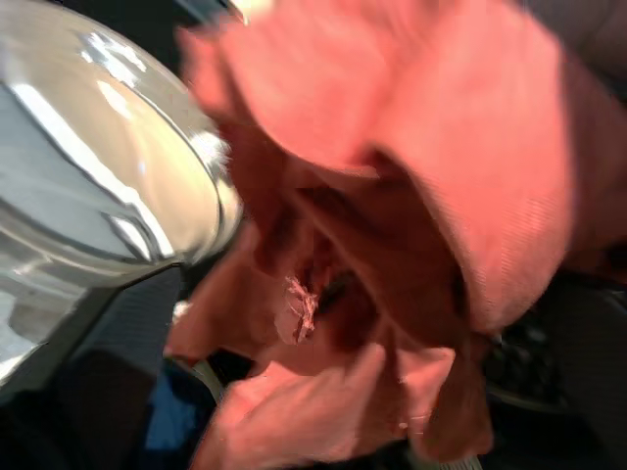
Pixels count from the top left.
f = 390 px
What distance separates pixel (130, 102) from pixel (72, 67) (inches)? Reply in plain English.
Just about 1.7 inches.

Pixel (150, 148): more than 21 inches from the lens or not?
No

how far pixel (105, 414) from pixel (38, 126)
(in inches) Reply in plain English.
It's about 11.5 inches.

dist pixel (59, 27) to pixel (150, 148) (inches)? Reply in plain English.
Around 3.7 inches, point to point.

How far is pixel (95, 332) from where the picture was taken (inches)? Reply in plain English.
The depth is 2.8 inches.

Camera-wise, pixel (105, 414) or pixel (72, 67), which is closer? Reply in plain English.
It's pixel (105, 414).

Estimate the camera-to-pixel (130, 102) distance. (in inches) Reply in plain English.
I'd estimate 10.9 inches.

